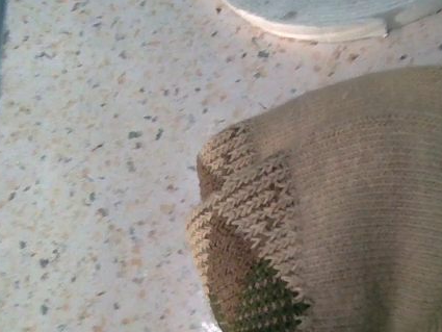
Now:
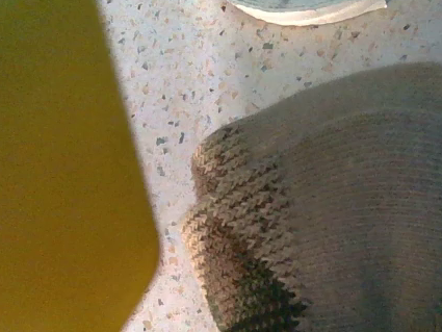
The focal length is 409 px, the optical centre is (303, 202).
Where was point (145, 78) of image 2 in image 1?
[121, 67]
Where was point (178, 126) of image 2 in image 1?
[156, 121]
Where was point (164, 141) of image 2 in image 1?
[138, 135]
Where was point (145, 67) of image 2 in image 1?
[122, 55]
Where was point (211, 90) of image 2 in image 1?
[198, 89]
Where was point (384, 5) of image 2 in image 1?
[383, 34]
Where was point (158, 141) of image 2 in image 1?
[131, 134]
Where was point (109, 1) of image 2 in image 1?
out of view
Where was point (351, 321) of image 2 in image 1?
moved
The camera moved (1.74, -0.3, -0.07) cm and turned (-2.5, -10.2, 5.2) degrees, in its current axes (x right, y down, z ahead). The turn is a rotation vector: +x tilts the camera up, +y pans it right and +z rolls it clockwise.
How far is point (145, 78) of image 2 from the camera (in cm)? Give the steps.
In image 1: (121, 67)
Lens distortion: small
Without the rotation = (121, 67) rotated by (2.5, 10.2, -5.2) degrees = (189, 69)
Parallax in x = 189 - 145 = 44 px
Pixels from centre = 189 - 303 = -114 px
Depth = (focal length * move right - pixels from centre * move ahead) / parallax = (409 * 1.74 - (-114) * (-0.07)) / 44 = (711.66 - 7.98) / 44 = 703.68 / 44 = 16.0 cm
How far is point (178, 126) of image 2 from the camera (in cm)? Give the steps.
In image 1: (156, 121)
Lens distortion: small
Without the rotation = (156, 121) rotated by (2.5, 10.2, -5.2) degrees = (226, 117)
Parallax in x = 226 - 178 = 48 px
Pixels from centre = 226 - 303 = -77 px
Depth = (focal length * move right - pixels from centre * move ahead) / parallax = (409 * 1.74 - (-77) * (-0.07)) / 48 = (711.66 - 5.39) / 48 = 706.27 / 48 = 14.7 cm
